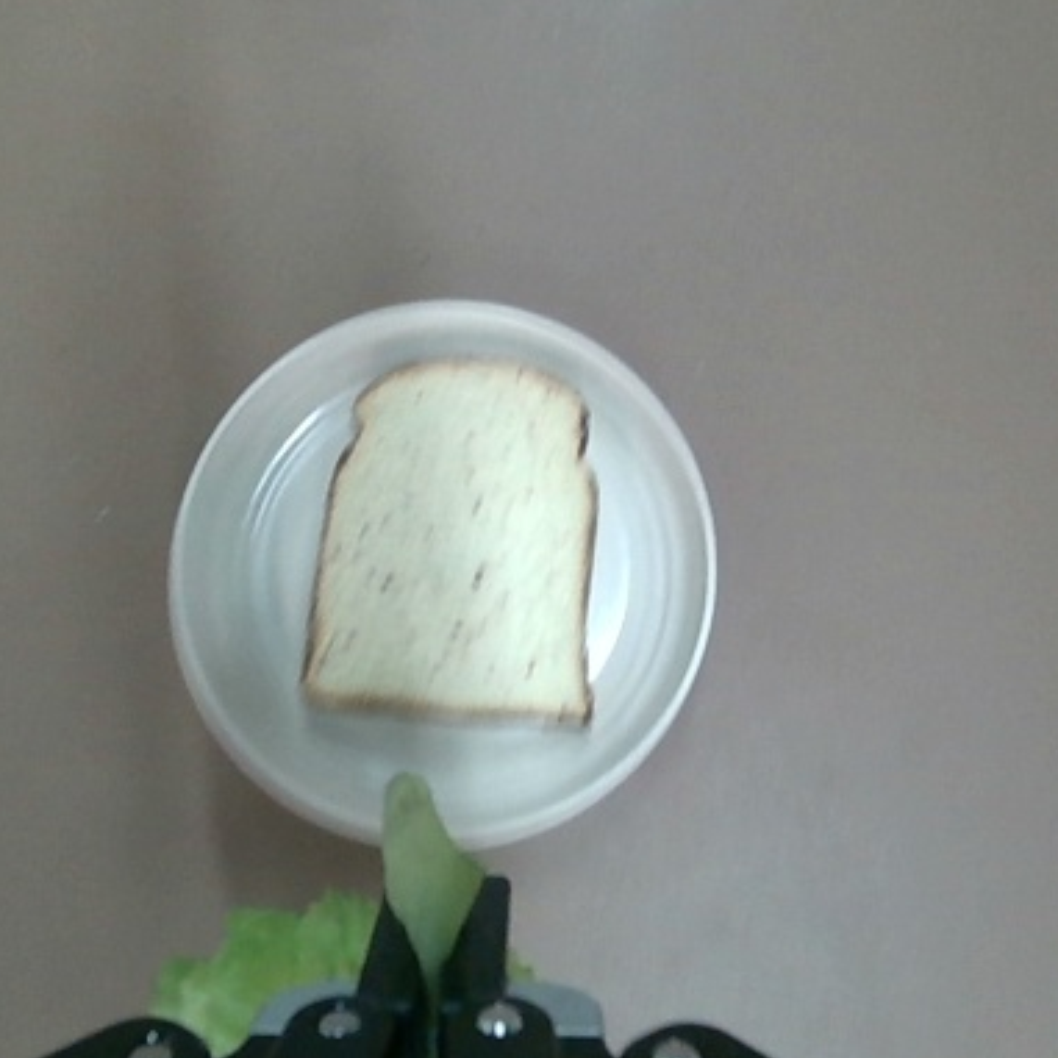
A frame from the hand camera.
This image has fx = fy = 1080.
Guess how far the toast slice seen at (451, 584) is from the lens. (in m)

The toast slice seen at (451, 584) sits about 0.400 m away.

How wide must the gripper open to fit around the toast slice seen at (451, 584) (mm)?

Looks like 101 mm.

